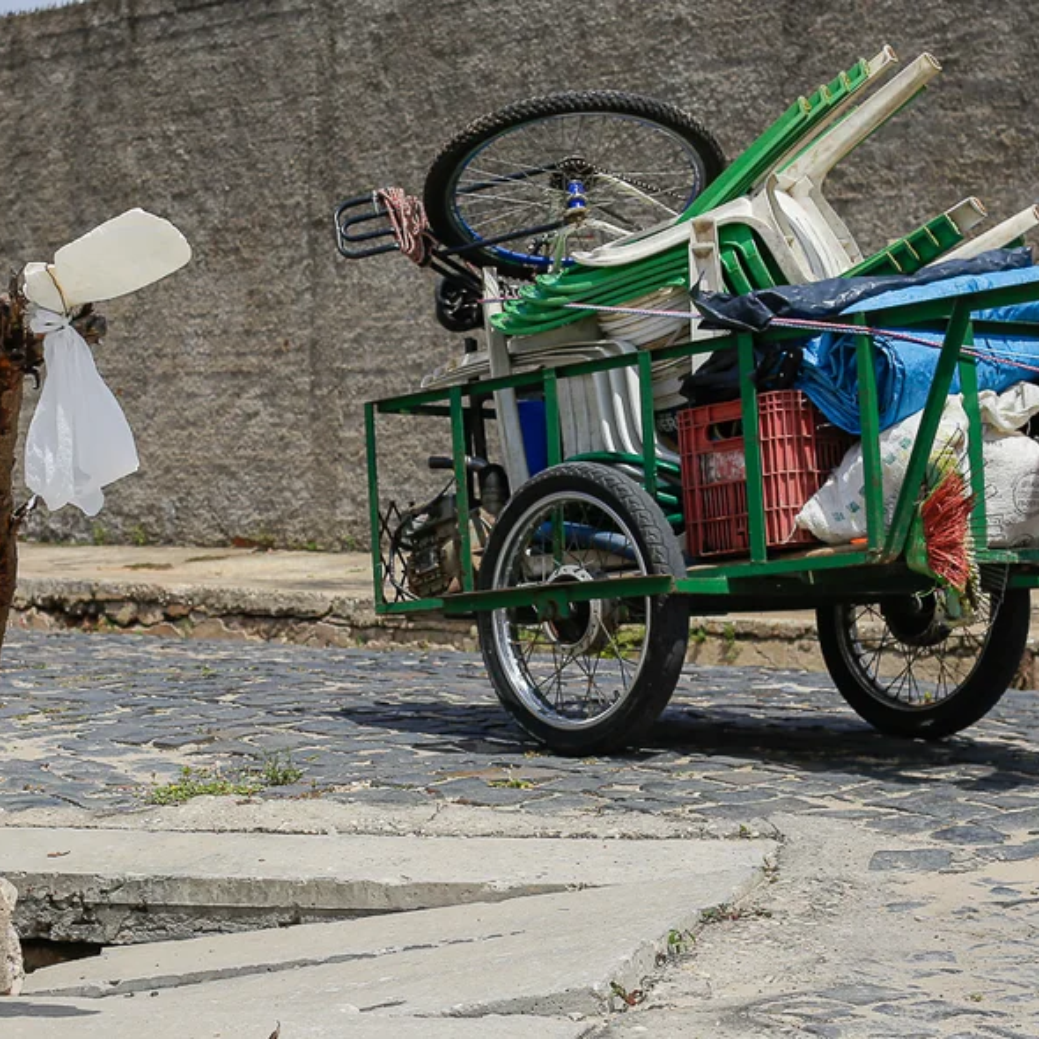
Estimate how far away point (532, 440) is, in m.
6.035
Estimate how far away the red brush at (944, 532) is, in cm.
482.8
